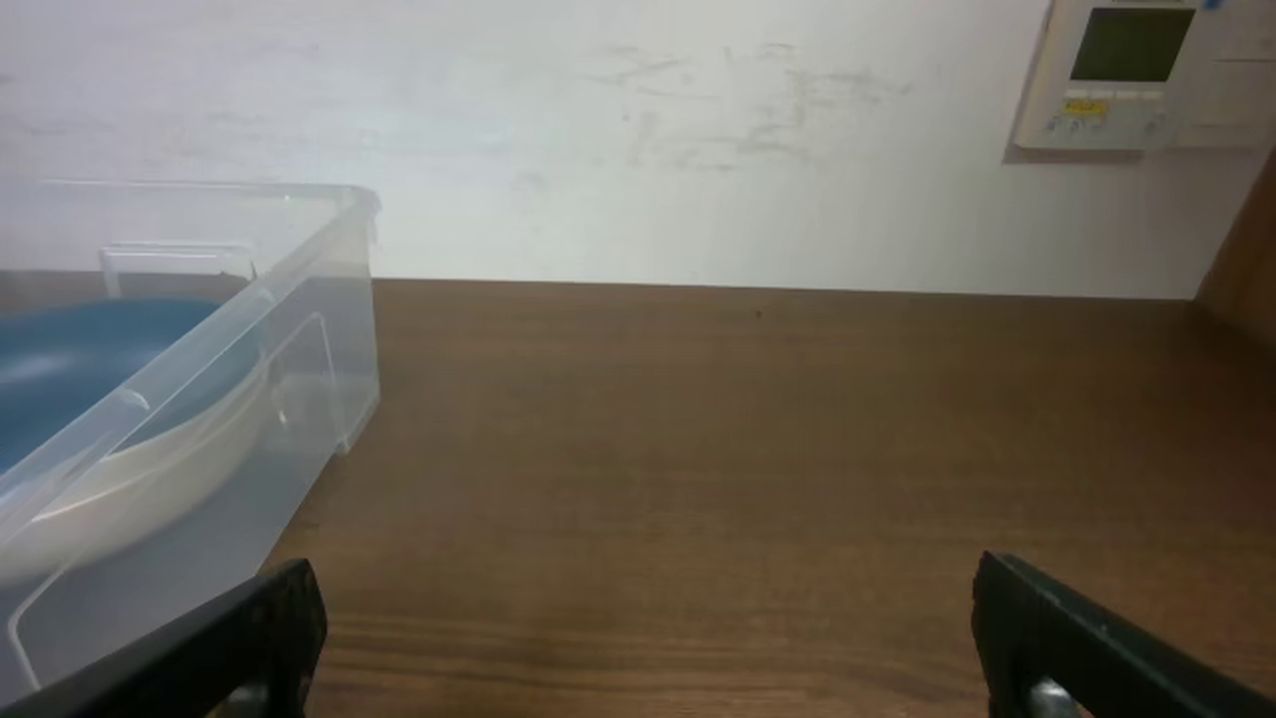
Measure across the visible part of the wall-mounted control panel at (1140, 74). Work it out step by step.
Physical size ≈ 13.4 cm
Edges: (1033, 74), (1207, 74)
Size in the image = 1207 - 1033 = 174 px
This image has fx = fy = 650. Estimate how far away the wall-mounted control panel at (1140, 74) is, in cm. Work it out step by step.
Distance from the camera = focal length · physical size / size in the image = 650 · 13.4 / 174 = 50.1 cm
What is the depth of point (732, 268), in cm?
62.0
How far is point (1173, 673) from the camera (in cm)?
6.2
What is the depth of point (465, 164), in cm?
57.6
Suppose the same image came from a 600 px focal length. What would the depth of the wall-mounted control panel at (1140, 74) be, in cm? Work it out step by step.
Distance from the camera = focal length · physical size / size in the image = 600 · 13.4 / 174 = 46.2 cm
